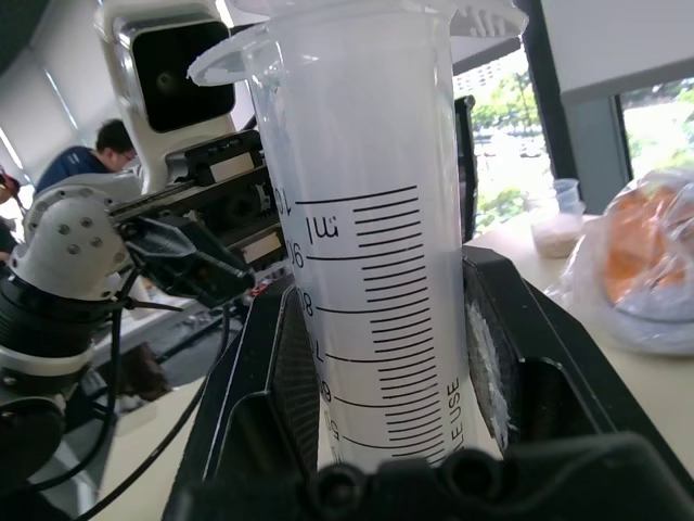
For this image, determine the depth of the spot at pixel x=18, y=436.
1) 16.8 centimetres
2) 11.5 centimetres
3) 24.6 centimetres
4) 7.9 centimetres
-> 3
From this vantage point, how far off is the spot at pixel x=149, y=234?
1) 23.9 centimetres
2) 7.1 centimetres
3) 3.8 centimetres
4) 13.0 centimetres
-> 4
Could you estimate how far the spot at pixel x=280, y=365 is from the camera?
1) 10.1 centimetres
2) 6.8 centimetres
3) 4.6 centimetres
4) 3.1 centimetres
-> 2
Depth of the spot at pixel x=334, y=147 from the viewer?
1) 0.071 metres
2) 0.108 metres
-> 1
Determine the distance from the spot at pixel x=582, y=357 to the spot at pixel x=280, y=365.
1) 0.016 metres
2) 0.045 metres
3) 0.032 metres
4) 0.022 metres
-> 2
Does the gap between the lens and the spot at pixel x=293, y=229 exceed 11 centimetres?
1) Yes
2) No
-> 2
